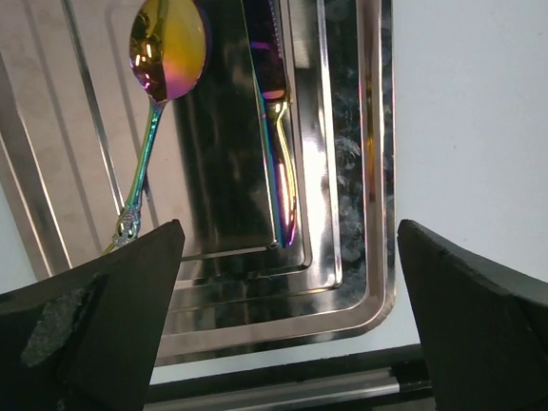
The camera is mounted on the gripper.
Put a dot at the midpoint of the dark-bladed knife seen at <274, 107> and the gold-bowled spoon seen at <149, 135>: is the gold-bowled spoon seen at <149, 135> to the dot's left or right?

left

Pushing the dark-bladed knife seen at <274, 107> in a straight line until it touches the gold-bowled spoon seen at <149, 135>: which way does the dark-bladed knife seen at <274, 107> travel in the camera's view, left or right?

left

